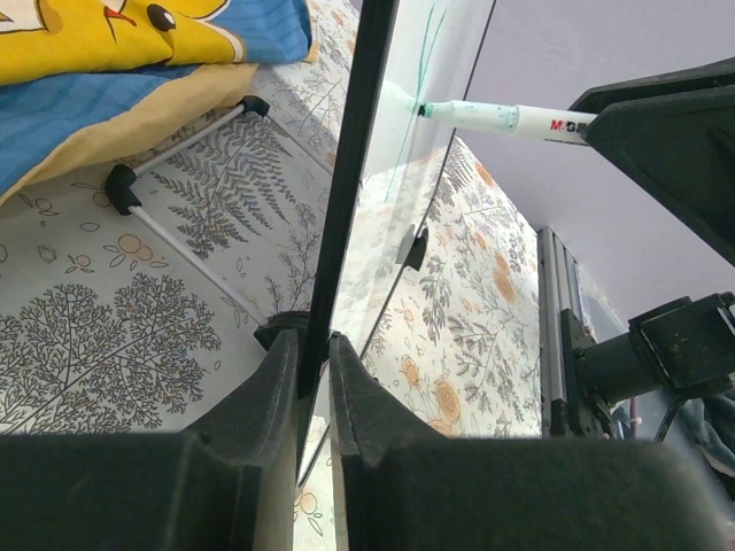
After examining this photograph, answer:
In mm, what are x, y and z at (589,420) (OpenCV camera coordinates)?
(210, 138, 485)

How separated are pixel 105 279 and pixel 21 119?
0.226ft

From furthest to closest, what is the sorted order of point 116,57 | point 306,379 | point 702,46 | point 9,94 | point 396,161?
point 702,46, point 116,57, point 9,94, point 396,161, point 306,379

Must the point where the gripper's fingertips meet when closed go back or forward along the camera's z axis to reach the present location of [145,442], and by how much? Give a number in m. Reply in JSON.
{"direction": "back", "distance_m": 0.116}

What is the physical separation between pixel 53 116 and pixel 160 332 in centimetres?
10.0

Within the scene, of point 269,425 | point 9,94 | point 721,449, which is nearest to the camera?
point 269,425

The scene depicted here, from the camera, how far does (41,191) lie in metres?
0.20

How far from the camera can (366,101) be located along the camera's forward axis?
9.6 cm

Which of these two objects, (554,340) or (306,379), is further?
(554,340)

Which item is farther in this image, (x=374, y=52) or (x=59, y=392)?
(x=59, y=392)

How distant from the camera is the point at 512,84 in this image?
27.86 inches

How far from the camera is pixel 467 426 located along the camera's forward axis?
1.145ft

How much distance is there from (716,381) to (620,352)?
0.260 feet

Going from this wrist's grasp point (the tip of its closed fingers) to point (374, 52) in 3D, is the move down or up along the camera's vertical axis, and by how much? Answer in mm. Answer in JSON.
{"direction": "up", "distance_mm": 61}

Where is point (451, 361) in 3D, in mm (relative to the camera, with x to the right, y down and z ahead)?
(63, 65, 378)

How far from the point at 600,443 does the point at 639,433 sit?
0.65m

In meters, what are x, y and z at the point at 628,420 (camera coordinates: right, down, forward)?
(0.295, 0.165, 0.582)

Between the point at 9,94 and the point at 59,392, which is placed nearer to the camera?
the point at 59,392

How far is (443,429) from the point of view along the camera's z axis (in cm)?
32.6

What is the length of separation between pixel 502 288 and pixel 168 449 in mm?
526

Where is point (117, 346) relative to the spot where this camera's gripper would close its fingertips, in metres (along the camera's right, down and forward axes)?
(-0.084, 0.008, 0.040)

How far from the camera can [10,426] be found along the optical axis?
14.8 cm

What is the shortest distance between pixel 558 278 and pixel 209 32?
21.96 inches

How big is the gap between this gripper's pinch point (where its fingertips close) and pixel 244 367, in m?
0.10

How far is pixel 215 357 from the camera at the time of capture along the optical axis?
220mm

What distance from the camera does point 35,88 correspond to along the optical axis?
7.76 inches

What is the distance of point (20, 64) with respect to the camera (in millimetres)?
187
